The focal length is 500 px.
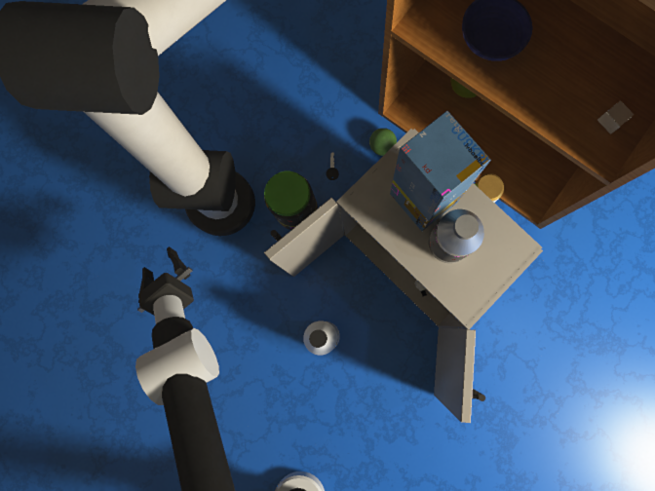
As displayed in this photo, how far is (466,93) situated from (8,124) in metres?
0.970

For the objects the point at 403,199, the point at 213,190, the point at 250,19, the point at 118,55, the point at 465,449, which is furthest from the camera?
the point at 250,19

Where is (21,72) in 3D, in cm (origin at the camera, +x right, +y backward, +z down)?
(-29.0, -50.4, -16.5)

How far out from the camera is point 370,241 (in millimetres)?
1026

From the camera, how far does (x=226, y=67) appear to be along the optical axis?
3.658 ft

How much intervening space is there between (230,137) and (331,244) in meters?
0.319

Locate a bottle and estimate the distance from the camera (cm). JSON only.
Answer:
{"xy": [456, 236], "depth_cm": 63.3}

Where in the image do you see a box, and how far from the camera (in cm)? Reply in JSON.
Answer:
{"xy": [436, 169], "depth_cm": 55.5}

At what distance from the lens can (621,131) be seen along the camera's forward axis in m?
0.711

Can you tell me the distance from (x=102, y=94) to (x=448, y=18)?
0.514 m

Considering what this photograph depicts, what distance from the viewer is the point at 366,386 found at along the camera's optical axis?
989mm

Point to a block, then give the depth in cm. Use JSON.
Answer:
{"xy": [615, 117], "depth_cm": 68.6}

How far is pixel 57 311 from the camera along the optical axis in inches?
41.53

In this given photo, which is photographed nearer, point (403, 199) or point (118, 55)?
point (118, 55)

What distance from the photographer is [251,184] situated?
1070 mm

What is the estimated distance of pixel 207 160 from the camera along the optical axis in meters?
0.837

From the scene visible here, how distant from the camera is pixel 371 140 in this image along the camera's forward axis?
1.022 metres

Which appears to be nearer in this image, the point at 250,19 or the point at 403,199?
the point at 403,199

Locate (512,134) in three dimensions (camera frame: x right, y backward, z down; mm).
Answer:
(392, -1036, -235)

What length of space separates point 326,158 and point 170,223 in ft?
1.151
